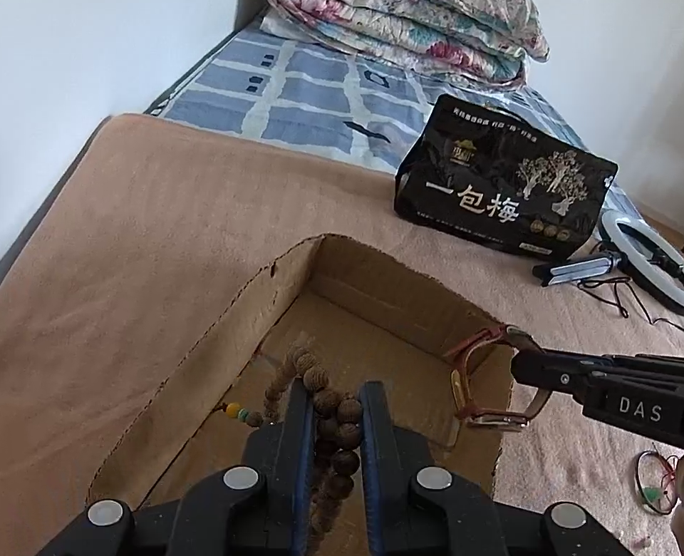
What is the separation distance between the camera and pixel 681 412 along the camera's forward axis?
0.11 meters

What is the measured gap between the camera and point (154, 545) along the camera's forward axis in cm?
6.1

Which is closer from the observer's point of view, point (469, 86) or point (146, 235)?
point (146, 235)

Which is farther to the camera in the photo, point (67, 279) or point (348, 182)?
point (348, 182)

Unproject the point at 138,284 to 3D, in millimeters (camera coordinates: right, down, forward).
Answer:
(-158, 5, 316)

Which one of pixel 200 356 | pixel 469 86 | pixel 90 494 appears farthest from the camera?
pixel 469 86

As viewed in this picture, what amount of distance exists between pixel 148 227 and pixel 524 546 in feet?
1.23

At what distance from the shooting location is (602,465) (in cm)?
31.5

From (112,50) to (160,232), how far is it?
23.6cm

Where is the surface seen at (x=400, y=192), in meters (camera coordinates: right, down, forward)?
(0.064, -0.095, 0.479)

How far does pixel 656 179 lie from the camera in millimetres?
1696

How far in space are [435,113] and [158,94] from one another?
428 mm

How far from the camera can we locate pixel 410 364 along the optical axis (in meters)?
0.34

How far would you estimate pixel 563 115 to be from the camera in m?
1.54

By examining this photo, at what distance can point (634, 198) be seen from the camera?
178.7 centimetres

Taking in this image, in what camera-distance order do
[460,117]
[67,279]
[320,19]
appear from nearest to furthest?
[67,279], [460,117], [320,19]

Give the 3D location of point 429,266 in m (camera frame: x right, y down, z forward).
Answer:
(0.088, -0.012, 0.436)

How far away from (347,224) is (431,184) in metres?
0.10

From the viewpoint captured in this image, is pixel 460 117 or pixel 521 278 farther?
pixel 521 278

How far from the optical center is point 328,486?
0.362 ft

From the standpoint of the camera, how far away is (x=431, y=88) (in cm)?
96.6

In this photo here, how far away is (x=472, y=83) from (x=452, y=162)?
30.18 inches

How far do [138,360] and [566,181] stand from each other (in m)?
0.46
